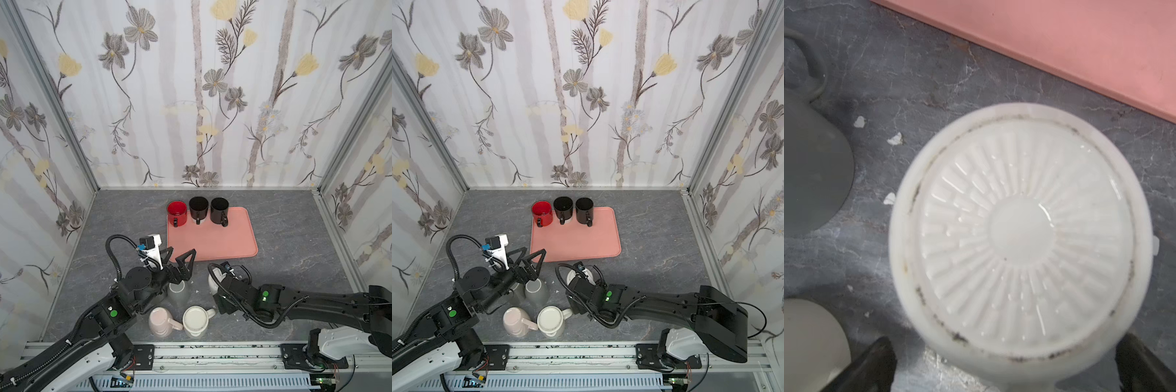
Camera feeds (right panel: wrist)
- Along the approach direction, how far must the gripper still advance to reach the white mug at (x=1020, y=242)?
- approximately 6 millimeters
- Sighting down the gripper, is the white mug at (x=1020, y=242) within 30 millimeters of that line? True or false?
- false
